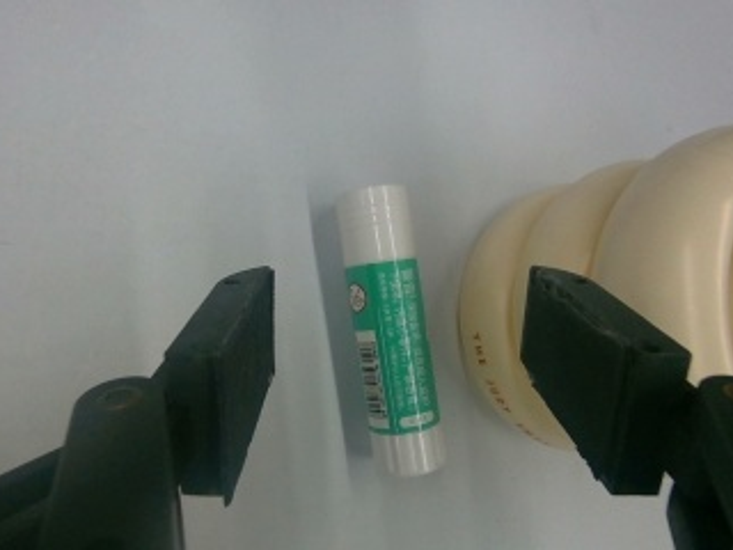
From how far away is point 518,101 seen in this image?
220 mm

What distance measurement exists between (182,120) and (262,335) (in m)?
0.110

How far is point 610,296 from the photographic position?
0.286 feet

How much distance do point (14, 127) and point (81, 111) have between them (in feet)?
0.064

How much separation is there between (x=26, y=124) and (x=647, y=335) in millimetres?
176

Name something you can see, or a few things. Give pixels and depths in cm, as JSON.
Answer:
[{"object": "cream ribbed plastic cup", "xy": [672, 285], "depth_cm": 11.4}, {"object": "green label", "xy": [390, 344], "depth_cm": 16.2}]

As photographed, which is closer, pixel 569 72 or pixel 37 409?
pixel 37 409

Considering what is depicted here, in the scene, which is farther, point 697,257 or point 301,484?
point 301,484

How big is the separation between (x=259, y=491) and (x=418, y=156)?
137 millimetres

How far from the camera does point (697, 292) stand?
0.366 feet

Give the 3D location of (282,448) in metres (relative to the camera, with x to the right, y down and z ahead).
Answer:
(-0.029, 0.060, 0.172)

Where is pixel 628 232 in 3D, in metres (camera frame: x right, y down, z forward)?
(0.066, -0.011, 0.126)

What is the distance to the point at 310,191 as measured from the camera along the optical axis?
0.183m

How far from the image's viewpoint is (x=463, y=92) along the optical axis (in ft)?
0.691

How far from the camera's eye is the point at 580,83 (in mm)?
234

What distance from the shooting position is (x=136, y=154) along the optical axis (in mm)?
163

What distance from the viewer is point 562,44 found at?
0.761 feet

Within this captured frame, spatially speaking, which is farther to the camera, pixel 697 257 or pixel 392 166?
pixel 392 166
